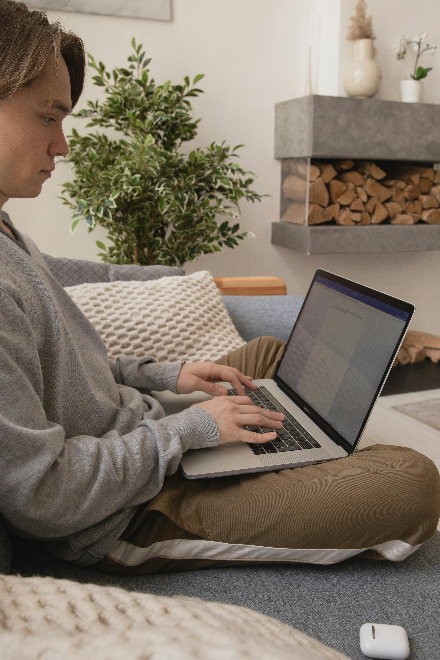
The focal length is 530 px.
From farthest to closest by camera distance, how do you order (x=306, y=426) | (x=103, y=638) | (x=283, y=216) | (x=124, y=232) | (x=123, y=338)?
(x=283, y=216) > (x=124, y=232) > (x=123, y=338) > (x=306, y=426) > (x=103, y=638)

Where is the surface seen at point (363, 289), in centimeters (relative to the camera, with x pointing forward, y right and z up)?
(99, 27, 8)

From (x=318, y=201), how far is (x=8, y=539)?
2.23 meters

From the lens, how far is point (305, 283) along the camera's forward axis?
315 cm

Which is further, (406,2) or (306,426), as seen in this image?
(406,2)

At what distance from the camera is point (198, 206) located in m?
2.30

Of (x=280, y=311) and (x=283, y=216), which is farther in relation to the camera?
(x=283, y=216)

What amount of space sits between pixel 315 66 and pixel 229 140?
0.60 m

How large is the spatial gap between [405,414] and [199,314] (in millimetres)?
1247

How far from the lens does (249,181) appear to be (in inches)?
94.2

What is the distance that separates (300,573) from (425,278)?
9.65 ft

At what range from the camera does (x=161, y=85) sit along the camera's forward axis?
90.2 inches

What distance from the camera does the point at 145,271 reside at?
5.53 feet

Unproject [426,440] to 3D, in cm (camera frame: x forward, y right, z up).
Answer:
(202, 79, -42)

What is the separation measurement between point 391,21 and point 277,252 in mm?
1318

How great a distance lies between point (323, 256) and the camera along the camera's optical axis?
3.13 meters

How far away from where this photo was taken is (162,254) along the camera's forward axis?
93.3 inches

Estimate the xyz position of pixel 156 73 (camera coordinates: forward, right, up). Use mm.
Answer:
(2613, -316, 1270)

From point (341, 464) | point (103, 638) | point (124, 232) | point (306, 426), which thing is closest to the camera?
point (103, 638)

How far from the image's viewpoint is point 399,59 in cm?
277

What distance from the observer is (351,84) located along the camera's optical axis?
103 inches

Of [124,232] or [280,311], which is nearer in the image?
[280,311]

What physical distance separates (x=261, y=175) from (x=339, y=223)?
53 cm
